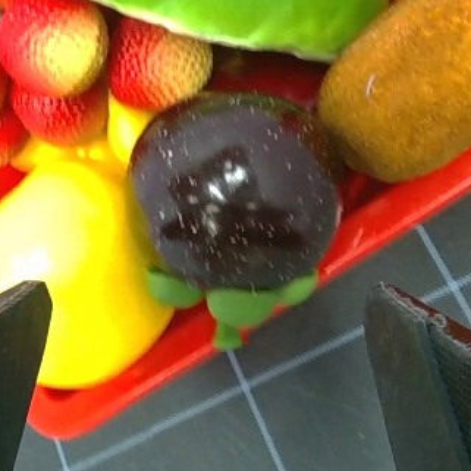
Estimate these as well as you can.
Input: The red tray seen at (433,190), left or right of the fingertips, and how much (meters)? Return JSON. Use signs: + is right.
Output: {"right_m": 0.071}
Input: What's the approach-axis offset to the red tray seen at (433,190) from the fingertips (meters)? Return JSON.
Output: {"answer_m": 0.043}
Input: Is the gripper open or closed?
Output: It's open.
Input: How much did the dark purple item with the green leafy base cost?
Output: Can't tell from the photo.
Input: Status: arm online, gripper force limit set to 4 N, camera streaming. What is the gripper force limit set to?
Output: 4 N
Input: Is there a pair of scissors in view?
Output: No, there isn't.
